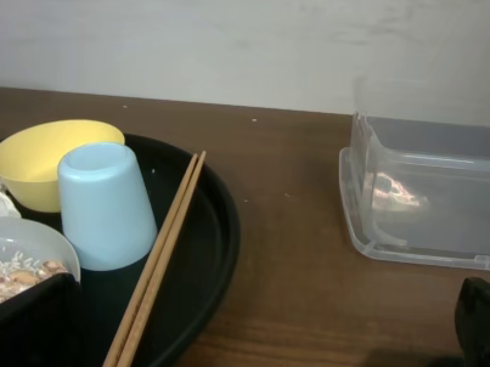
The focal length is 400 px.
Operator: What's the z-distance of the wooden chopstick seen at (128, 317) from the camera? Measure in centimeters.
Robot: 26.9 centimeters
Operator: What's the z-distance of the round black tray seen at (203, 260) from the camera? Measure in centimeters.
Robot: 33.2 centimeters
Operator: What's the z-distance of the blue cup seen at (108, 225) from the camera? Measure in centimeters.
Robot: 30.2 centimeters
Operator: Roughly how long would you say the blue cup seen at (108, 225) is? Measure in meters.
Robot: 0.101 meters
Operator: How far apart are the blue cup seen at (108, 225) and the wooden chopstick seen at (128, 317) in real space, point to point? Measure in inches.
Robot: 2.8 inches
